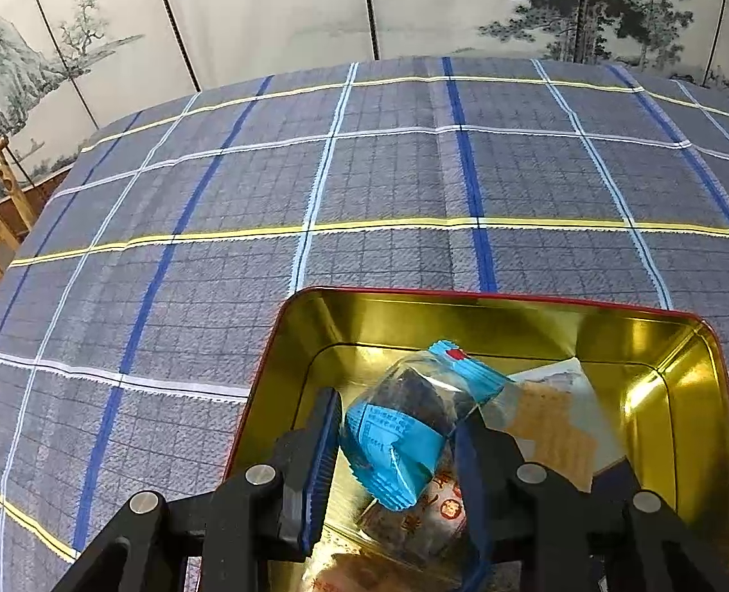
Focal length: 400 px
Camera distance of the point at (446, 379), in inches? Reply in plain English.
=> In camera coordinates, the point at (446, 379) has a depth of 4.0 in.
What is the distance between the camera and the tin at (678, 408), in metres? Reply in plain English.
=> The camera is separated from the tin at (678, 408) by 0.129 m.
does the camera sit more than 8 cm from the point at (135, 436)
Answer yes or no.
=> Yes.
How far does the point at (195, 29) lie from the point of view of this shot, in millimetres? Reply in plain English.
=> The z-distance from the camera to the point at (195, 29) is 773 mm.
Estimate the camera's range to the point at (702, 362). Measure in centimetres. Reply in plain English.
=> Relative to the camera, the point at (702, 362) sits at a depth of 11.3 cm.
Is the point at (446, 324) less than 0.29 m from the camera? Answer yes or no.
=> Yes.
